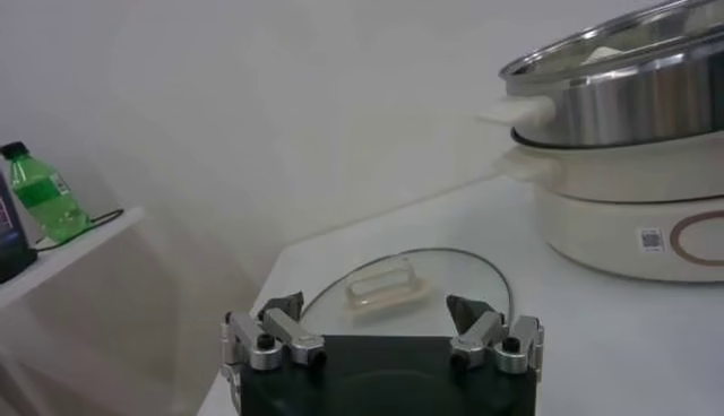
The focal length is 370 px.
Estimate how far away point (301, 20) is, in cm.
64.4
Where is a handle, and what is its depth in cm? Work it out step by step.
Location: (516, 112)
Edges: (483, 111), (554, 111)
Size in the image = 554 − 483 = 71 px
Physical size ≈ 6.9 cm
Distance from the camera = focal length × physical size / size in the image = 370 × 6.9 / 71 = 36.0 cm
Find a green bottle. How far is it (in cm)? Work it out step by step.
Location: (39, 185)
Edges: (9, 145), (74, 236)
Size in the image = √((74 − 9)² + (236 − 145)²) = 112 px
Physical size ≈ 16.6 cm
Distance from the camera = focal length × physical size / size in the image = 370 × 16.6 / 112 = 54.8 cm
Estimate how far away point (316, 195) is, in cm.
76.7
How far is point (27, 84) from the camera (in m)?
0.71
